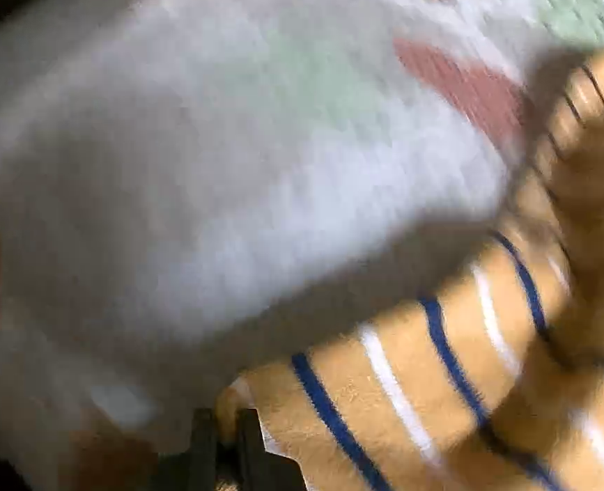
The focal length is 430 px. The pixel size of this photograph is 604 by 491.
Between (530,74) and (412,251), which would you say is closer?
(412,251)

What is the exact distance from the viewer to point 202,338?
0.175 meters

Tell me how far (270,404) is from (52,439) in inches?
4.70

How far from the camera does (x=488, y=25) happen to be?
0.313 m

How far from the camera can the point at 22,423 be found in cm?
17.4

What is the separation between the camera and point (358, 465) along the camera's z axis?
15.1 centimetres

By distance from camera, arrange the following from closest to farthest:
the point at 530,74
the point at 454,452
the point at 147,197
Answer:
the point at 454,452 < the point at 147,197 < the point at 530,74

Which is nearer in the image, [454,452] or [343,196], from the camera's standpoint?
[454,452]

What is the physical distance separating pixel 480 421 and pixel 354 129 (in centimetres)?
16.5

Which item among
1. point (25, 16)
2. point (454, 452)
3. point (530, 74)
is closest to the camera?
point (454, 452)

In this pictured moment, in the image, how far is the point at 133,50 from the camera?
0.306 m

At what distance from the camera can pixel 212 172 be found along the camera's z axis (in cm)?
21.3

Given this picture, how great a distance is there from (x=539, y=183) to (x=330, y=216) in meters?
0.128

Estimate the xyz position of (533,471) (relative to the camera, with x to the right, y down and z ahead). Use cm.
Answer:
(10.7, 9.1, 14.9)

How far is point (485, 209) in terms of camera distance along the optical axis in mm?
210

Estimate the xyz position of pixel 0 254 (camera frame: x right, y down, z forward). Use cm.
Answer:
(-18.1, 0.1, 21.3)

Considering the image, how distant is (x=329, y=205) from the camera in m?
0.204

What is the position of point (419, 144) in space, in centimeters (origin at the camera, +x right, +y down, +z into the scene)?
(6.8, -5.8, 23.4)

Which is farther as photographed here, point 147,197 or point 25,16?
point 25,16

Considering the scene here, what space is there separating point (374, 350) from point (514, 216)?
0.110 metres

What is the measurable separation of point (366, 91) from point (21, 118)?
10.53 inches

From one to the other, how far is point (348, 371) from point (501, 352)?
8.3 centimetres

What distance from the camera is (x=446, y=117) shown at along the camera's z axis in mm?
247
